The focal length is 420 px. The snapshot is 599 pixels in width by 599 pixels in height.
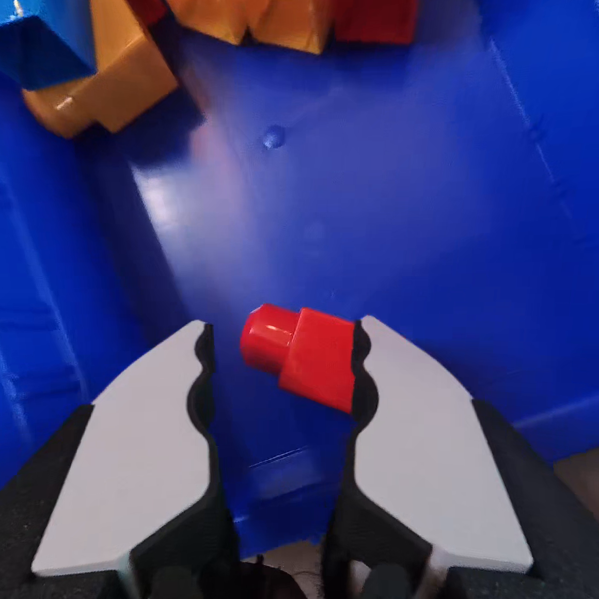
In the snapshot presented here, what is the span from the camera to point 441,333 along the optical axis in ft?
0.571

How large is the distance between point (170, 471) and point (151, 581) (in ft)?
0.059

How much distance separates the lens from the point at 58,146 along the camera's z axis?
0.637ft

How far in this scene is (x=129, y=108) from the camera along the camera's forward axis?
7.58 inches

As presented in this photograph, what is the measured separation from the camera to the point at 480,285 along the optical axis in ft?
0.570

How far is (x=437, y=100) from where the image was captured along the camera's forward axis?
184 millimetres

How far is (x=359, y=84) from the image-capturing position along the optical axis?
19.0 centimetres

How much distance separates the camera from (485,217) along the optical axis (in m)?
0.176

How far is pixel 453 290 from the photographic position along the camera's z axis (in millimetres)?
175

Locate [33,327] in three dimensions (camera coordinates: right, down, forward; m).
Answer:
(-0.089, 0.010, 0.135)

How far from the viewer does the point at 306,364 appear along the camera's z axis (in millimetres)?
141

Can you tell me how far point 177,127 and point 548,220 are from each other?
0.163 m

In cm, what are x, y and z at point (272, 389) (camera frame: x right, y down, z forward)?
(-1.2, 4.2, 18.2)

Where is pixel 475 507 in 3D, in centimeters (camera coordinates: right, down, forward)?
(2.9, 3.5, 6.7)
